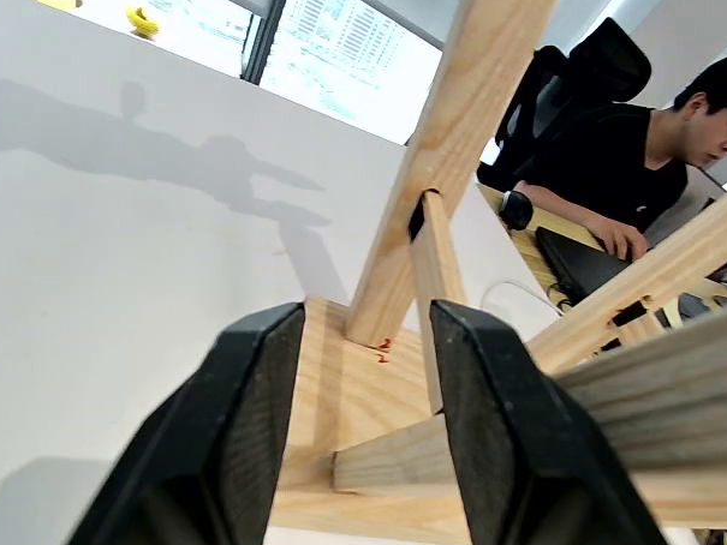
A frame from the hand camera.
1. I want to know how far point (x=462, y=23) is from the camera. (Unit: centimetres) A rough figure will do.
16 centimetres
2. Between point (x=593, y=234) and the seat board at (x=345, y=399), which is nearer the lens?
the seat board at (x=345, y=399)
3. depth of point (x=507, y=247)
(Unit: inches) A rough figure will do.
22 inches
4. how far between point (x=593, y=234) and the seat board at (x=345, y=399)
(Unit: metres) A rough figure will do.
0.87 metres
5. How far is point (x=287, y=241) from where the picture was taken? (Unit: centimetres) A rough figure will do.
33 centimetres
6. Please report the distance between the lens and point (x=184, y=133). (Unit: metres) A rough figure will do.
0.37 metres
